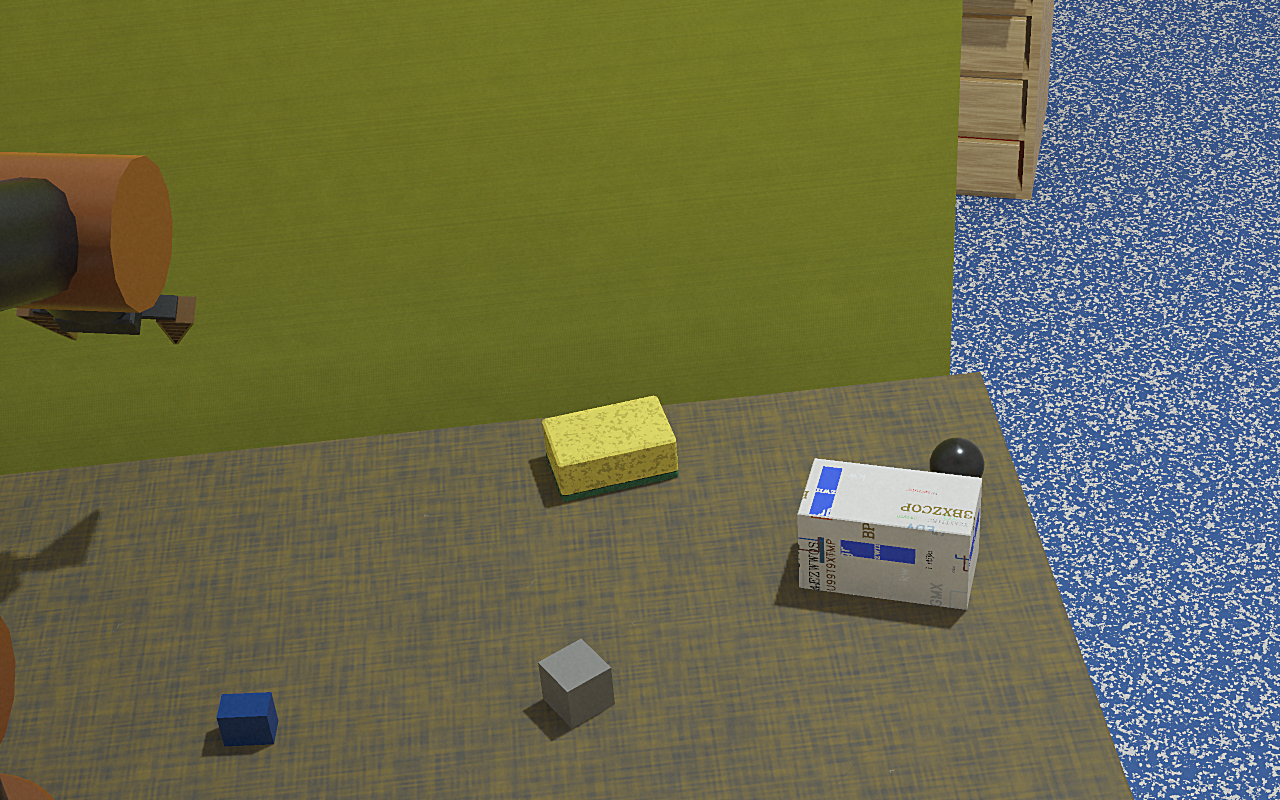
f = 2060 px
[request] What distance is the block located at (247, 719) from the camera at, in feet? Just the number.
[reply] 4.7
[request] What's the depth to the ball located at (957, 458), in feet? Just the number.
[reply] 5.2
[request] How far apart, point to point, are the sponge located at (610, 448) and the block located at (247, 719), in feet? Just the number.
[reply] 1.2
[request] How far away does the sponge located at (610, 448) sit from the point where this was shot, in feet? Just the number.
[reply] 5.4
